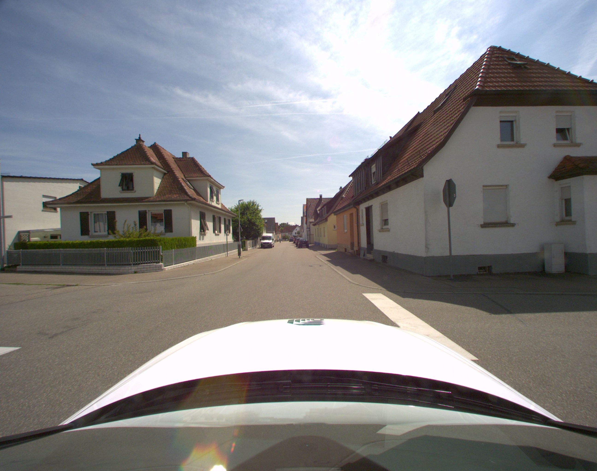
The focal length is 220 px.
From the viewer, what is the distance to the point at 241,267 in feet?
41.1

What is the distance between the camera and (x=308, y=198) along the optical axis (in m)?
55.6

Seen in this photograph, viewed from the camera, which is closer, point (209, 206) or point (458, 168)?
point (458, 168)

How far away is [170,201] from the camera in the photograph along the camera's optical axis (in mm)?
15732

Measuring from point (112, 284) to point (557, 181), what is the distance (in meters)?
16.8

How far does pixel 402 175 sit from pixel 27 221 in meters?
27.3

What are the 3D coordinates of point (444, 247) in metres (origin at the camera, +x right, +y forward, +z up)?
(5.01, 7.87, -0.45)

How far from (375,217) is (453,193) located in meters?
4.68

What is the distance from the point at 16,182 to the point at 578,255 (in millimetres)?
32952

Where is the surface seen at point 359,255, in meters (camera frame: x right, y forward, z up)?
(3.84, 15.04, -1.39)

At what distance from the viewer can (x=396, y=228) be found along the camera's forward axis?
9.93 metres

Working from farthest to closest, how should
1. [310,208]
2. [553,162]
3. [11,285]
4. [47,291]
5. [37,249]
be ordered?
[310,208], [37,249], [11,285], [553,162], [47,291]

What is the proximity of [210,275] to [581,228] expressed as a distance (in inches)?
536

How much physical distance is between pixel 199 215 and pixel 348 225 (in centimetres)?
1193

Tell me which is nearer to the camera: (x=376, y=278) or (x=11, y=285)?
(x=376, y=278)

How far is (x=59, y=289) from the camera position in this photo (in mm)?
7695

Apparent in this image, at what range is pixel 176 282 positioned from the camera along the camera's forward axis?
27.4ft

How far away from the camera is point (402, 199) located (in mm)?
9299

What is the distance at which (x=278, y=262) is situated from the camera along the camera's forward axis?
1367 centimetres

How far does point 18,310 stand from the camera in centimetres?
523

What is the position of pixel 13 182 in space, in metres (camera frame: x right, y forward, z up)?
(-21.89, 16.87, 3.83)

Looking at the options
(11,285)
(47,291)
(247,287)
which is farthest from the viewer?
(11,285)

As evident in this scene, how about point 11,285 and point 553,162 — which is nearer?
point 553,162
